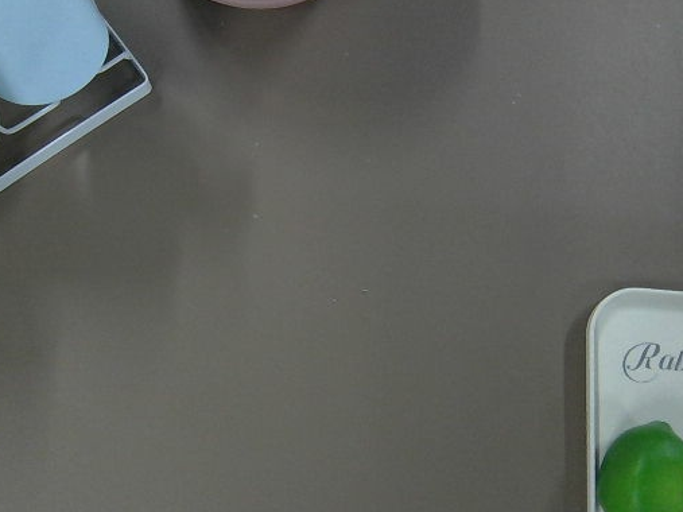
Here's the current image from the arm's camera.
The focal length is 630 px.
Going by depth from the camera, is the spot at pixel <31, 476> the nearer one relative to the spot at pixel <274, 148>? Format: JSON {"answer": true}
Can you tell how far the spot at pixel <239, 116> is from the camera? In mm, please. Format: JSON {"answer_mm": 435}
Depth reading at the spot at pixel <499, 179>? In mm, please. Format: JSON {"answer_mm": 449}
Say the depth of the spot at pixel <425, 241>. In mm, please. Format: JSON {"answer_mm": 434}
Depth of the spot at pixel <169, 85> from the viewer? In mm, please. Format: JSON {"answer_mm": 434}
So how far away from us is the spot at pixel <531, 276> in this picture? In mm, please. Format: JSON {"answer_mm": 438}
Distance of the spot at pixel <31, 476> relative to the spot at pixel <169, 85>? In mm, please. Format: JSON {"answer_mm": 271}
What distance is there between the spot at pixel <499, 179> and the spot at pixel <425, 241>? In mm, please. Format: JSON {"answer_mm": 71}
